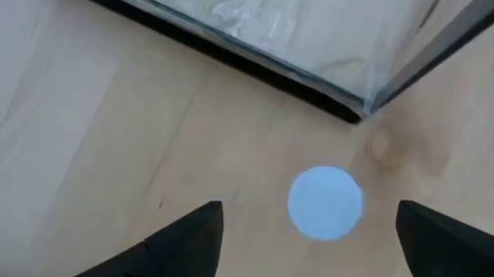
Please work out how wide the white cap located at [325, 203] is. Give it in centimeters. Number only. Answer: 2.6
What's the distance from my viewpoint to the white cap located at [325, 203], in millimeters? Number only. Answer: 112
